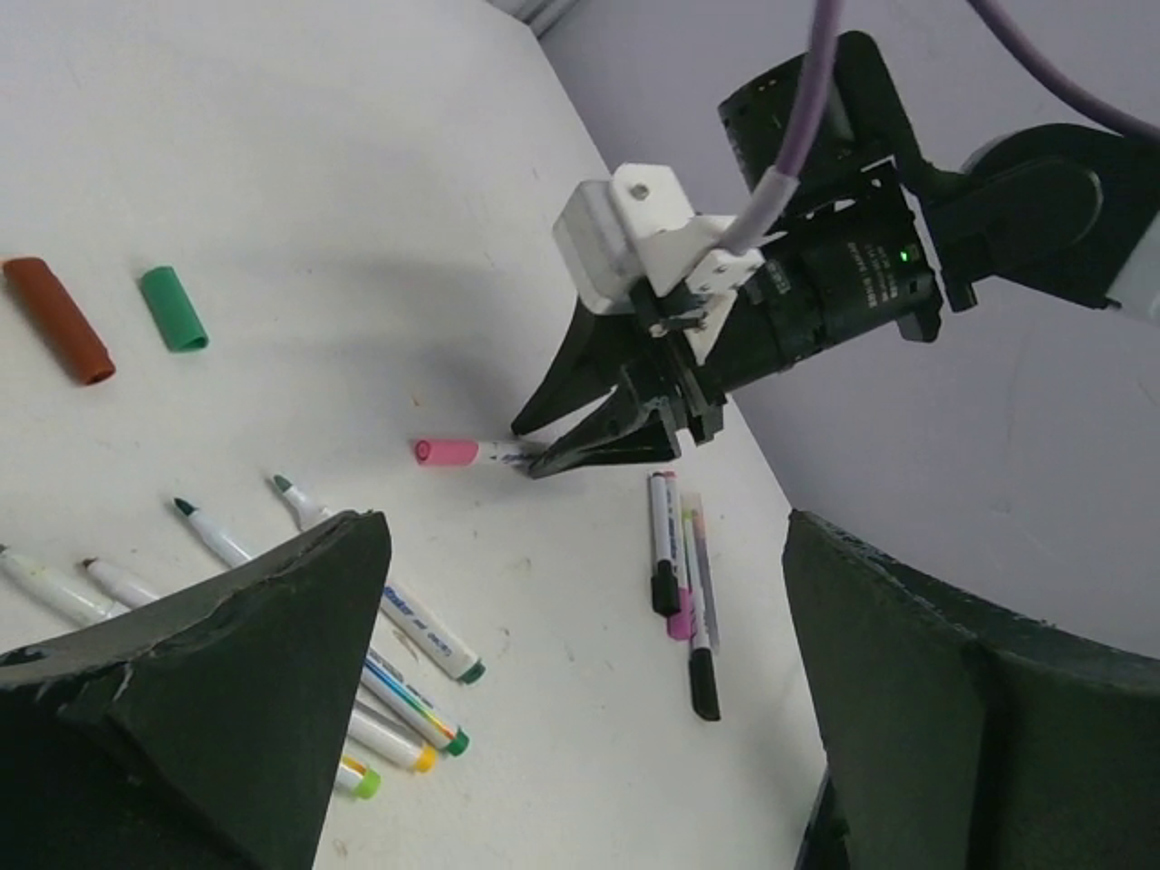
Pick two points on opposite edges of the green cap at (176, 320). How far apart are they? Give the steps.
Physical size: about 3.1 cm
Opposite edges: (152, 271), (192, 350)
Size in the image = sqrt((192 - 152)^2 + (350 - 271)^2) = 89 px
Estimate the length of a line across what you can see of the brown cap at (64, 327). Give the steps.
Physical size: about 4.3 cm
Opposite edges: (17, 260), (101, 379)
Size in the image = sqrt((101 - 17)^2 + (379 - 260)^2) = 146 px
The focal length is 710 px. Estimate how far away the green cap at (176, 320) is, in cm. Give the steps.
Depth = focal length * physical size / size in the image = 710 * 3.1 / 89 = 24.7 cm
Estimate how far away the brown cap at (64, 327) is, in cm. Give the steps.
Depth = focal length * physical size / size in the image = 710 * 4.3 / 146 = 20.9 cm
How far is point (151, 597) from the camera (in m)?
0.21
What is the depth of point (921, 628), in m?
0.09
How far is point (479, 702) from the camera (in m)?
0.29
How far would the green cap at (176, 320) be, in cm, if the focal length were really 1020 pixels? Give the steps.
Depth = focal length * physical size / size in the image = 1020 * 3.1 / 89 = 35.5 cm
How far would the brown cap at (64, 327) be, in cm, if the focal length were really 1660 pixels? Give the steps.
Depth = focal length * physical size / size in the image = 1660 * 4.3 / 146 = 48.9 cm
